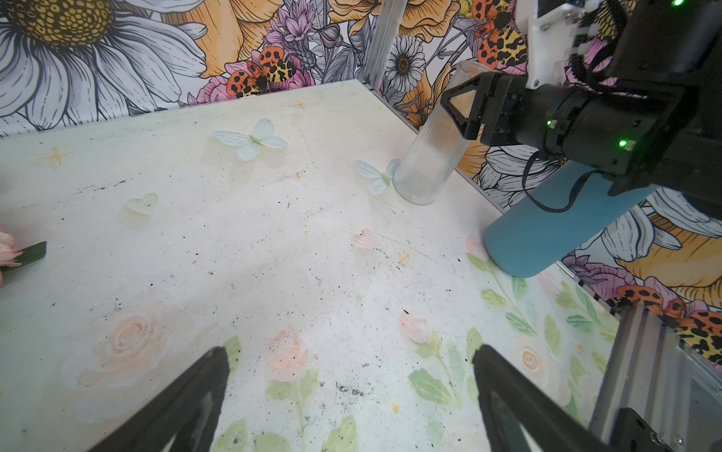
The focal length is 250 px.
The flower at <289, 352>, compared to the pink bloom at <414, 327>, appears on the left side in the image.
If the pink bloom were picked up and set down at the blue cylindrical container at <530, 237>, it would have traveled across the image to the right.
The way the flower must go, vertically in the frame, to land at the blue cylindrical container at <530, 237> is up.
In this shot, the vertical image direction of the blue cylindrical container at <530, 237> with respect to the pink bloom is up.
